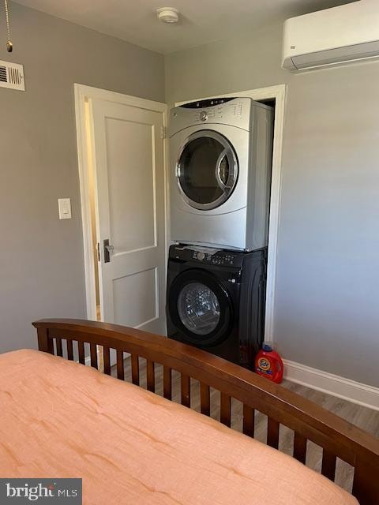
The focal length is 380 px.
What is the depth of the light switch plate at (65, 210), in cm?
244.9
